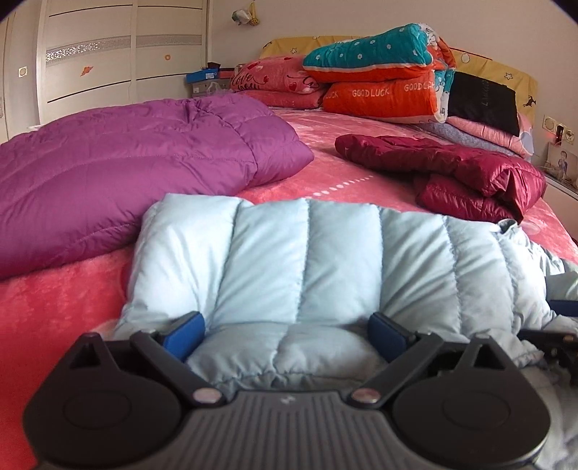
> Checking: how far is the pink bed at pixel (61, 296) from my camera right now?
14.0 centimeters
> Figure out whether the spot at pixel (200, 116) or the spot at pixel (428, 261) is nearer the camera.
the spot at pixel (428, 261)
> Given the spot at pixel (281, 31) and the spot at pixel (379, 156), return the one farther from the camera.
the spot at pixel (281, 31)
